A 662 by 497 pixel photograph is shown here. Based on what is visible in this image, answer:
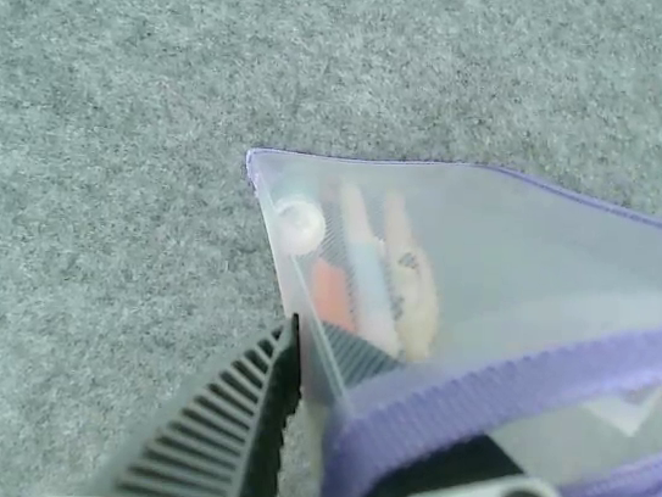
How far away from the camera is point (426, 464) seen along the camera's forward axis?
8.2cm

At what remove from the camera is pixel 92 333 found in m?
0.244

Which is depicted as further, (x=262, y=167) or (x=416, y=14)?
(x=416, y=14)

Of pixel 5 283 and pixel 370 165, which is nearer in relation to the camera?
pixel 5 283

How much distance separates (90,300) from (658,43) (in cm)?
35.3

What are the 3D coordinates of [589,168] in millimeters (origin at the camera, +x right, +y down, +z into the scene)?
(148, -46, 313)

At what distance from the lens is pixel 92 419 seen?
0.241 m

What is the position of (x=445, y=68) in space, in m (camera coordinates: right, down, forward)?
(0.062, -0.098, 0.298)

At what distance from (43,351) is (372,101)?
194 millimetres

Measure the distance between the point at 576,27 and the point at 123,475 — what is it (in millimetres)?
338

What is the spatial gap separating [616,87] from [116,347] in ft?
1.010

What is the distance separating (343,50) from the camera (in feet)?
0.937

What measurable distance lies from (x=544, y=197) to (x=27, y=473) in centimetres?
28.1

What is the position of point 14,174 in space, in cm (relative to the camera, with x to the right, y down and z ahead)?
(-13.8, -3.2, 24.4)

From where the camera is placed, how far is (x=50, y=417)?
0.237m

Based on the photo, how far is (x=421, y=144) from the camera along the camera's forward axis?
0.952ft

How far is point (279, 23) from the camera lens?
0.915 feet

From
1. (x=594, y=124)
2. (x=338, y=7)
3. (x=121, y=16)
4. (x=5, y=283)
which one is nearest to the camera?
(x=5, y=283)

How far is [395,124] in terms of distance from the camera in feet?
0.944

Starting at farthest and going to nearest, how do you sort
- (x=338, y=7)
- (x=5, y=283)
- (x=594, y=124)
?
(x=594, y=124), (x=338, y=7), (x=5, y=283)

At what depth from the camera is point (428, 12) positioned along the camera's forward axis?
0.982 feet

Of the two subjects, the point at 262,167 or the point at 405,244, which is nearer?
the point at 405,244

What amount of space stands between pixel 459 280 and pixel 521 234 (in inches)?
1.91
